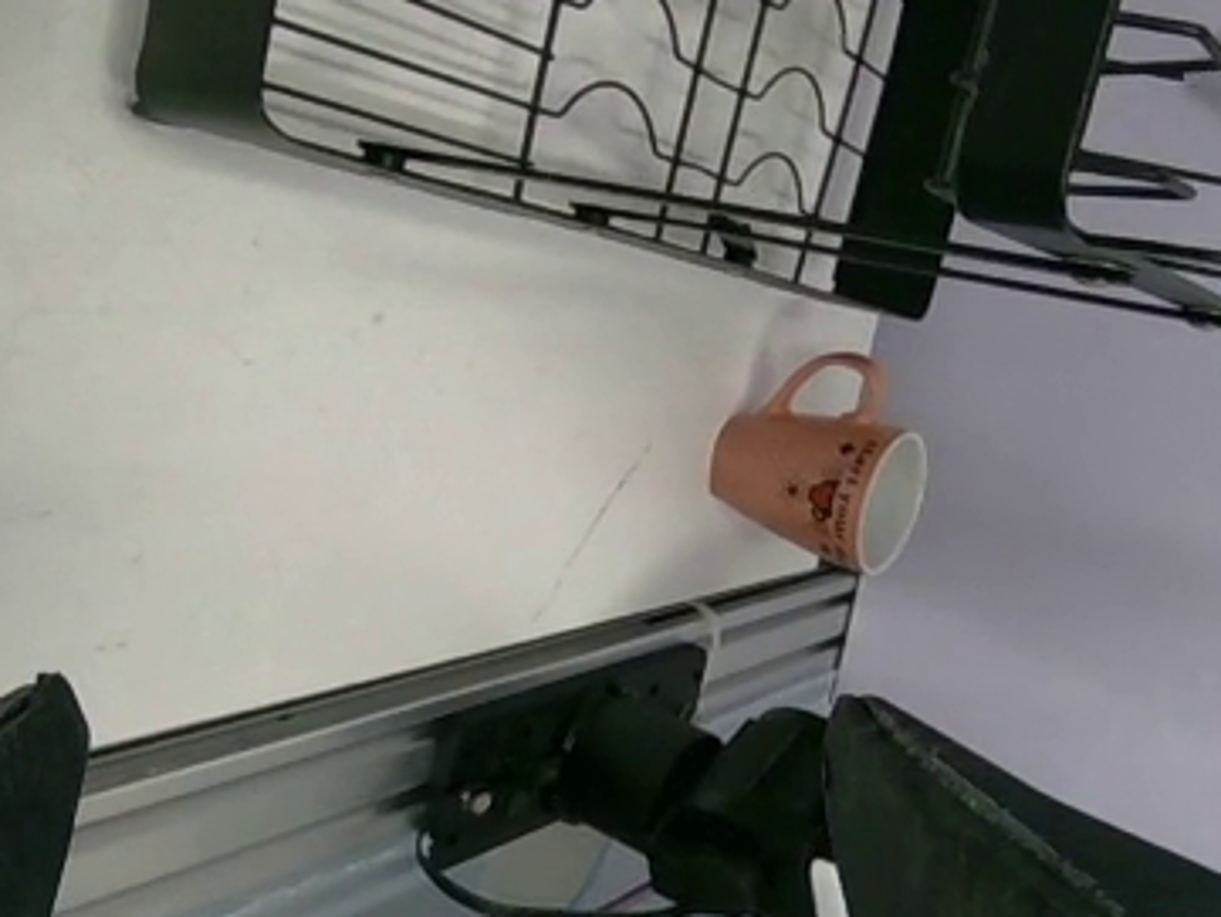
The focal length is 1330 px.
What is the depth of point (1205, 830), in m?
0.730
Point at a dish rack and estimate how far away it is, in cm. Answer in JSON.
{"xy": [735, 8], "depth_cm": 51.3}
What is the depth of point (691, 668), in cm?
69.0
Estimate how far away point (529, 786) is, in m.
0.591
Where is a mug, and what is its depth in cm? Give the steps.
Location: (826, 482)
Edges: (789, 537), (875, 364)
Span in pixels = √((875 - 789)² + (537 - 364)²) = 193 px
True span ≈ 8.9 cm
Distance from the camera = focal length × true span / span in pixels = 1330 × 8.9 / 193 = 61.3 cm
